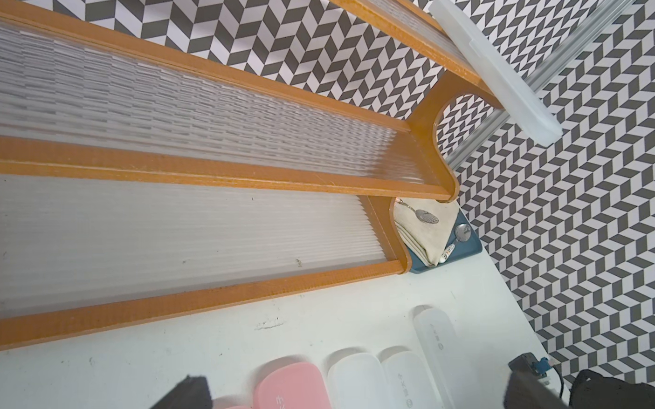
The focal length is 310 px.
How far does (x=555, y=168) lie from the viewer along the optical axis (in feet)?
2.328

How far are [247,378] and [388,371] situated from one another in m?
0.188

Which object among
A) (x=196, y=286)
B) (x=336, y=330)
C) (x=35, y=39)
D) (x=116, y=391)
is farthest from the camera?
(x=336, y=330)

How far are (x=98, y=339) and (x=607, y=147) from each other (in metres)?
0.893

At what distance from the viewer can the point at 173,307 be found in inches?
12.06

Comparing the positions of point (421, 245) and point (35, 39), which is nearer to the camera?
point (35, 39)

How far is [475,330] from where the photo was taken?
0.564m

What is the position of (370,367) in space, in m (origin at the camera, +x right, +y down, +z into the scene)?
(0.056, 0.194, 0.397)

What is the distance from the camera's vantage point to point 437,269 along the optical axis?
2.001 feet

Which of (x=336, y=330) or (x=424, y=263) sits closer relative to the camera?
(x=336, y=330)

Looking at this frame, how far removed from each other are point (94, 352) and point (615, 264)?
0.867 meters

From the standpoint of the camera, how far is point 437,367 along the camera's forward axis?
47.0 cm

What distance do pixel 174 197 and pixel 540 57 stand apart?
79.5 cm

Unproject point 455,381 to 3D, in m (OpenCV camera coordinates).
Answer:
(0.196, 0.253, 0.470)

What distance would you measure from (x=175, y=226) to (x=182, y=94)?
0.498 feet

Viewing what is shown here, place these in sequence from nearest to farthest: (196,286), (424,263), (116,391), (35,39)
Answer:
(35,39) → (116,391) → (196,286) → (424,263)

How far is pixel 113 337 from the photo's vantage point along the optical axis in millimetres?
291

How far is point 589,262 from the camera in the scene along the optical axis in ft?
2.150

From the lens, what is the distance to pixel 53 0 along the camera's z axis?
332 mm

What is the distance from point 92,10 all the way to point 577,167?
0.881 metres

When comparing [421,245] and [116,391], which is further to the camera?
[421,245]

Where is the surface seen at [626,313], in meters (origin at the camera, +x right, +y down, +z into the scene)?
(0.608, 0.205, 0.606)

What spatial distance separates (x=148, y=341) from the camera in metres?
0.302
